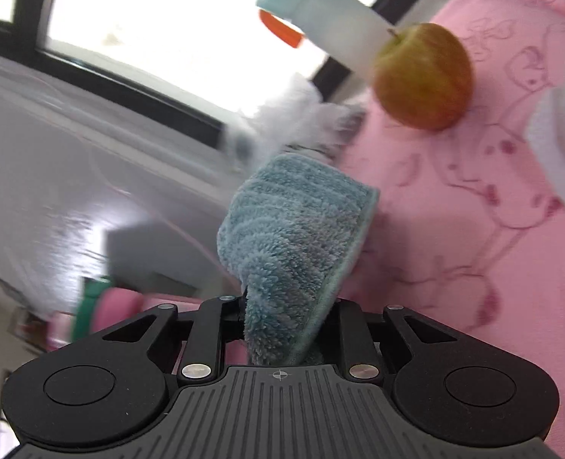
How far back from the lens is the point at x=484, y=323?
I'd estimate 3.8 in.
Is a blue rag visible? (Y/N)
Y
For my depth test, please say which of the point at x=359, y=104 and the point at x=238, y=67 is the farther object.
The point at x=238, y=67 is further away.
